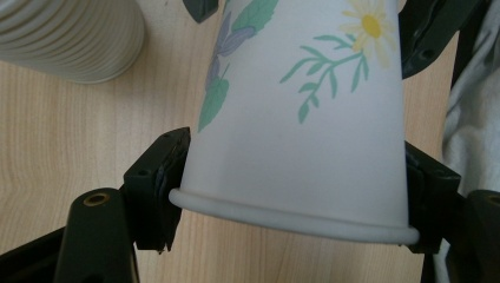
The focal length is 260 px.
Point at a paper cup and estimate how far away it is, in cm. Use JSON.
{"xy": [296, 168], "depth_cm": 5.8}
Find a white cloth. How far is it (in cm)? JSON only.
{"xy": [471, 144], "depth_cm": 19.3}
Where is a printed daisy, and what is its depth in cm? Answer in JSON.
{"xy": [372, 28], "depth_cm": 6.7}
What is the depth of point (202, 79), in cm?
17.5
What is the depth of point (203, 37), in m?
0.17
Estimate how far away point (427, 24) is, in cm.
6.4
